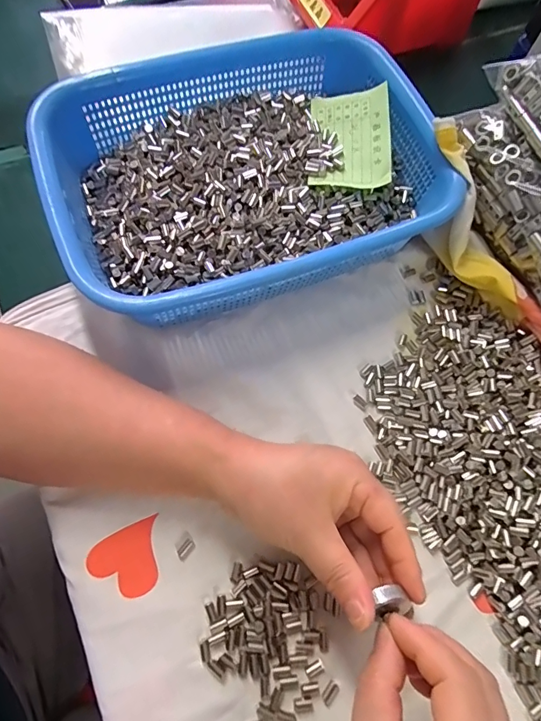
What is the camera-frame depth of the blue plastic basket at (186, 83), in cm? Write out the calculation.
Edge pixels: (46, 216), (433, 118)
True span across the line of sight ≈ 31.5 cm
Span in the image = √((433 - 46)² + (216 - 118)²) = 399 px
Focal length ≈ 430 px
Distance from the camera = focal length · true span / span in the image = 430 · 31.5 / 399 = 33.9 cm
